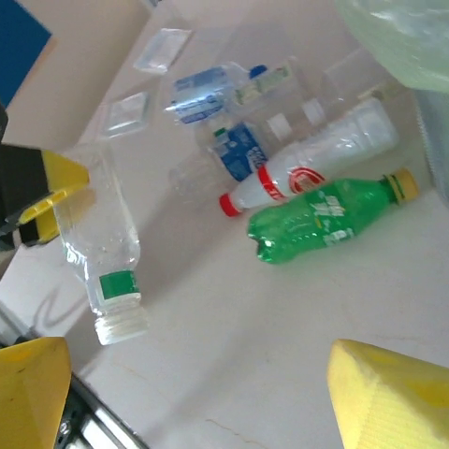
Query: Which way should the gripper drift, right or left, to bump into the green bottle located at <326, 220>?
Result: Right
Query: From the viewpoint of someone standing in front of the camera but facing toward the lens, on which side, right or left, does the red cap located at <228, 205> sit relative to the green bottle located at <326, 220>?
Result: Right
